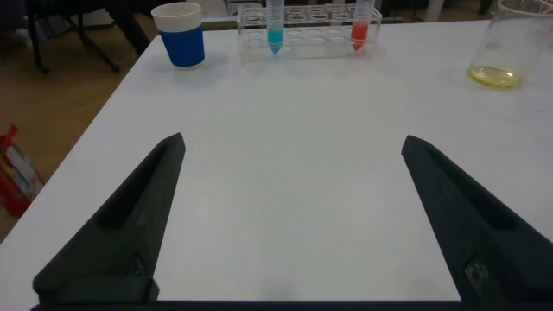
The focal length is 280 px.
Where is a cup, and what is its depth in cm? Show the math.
Pixel: (177, 16)
Edges: (161, 37), (202, 34)
Span in pixels = sqrt((202 - 161)^2 + (37 - 34)^2) = 41 px
Actual span ≈ 6.4 cm
Distance from the camera = focal length * actual span / span in pixels = 280 * 6.4 / 41 = 43.7 cm
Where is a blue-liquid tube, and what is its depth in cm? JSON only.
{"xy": [277, 42], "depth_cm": 48.3}
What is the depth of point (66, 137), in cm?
151.2
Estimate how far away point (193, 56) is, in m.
0.480
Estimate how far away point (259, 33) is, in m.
0.580
